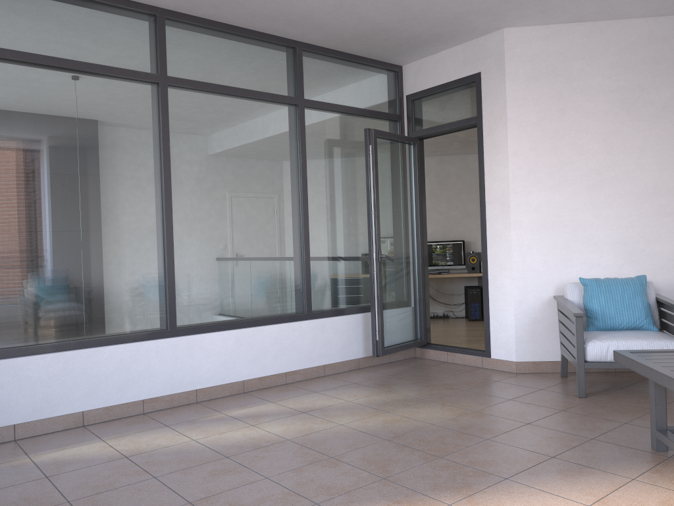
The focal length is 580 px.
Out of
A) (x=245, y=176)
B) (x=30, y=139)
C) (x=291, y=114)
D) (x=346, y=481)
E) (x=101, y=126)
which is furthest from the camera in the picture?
(x=291, y=114)

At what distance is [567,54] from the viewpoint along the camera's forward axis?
4846 millimetres

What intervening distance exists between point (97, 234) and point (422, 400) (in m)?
2.53

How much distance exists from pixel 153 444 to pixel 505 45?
407 centimetres

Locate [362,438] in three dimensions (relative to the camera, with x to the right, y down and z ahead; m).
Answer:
(0.15, 1.07, 3.37)

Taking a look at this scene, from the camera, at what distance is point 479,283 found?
31.0 ft

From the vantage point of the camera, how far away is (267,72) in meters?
4.84

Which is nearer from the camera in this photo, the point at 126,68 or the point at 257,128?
the point at 126,68

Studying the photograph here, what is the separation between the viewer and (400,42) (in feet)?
16.9

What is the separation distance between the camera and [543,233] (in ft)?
16.0

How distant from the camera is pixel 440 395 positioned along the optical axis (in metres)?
4.27

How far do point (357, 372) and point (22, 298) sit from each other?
2748 millimetres

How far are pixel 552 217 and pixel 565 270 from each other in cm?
45

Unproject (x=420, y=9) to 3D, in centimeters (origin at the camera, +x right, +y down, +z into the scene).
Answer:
(64, -186, 445)

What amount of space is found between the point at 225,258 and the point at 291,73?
171 centimetres

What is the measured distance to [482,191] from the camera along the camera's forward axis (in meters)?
5.12

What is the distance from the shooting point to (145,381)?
13.4ft

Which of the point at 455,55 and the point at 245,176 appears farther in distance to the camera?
the point at 455,55

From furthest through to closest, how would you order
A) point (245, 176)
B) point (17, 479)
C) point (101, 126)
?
point (245, 176), point (101, 126), point (17, 479)

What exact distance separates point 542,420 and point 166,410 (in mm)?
2532

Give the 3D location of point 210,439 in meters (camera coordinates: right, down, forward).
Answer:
(-0.75, 1.10, 3.46)

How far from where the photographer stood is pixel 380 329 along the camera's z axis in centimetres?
513

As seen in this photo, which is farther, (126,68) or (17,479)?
(126,68)
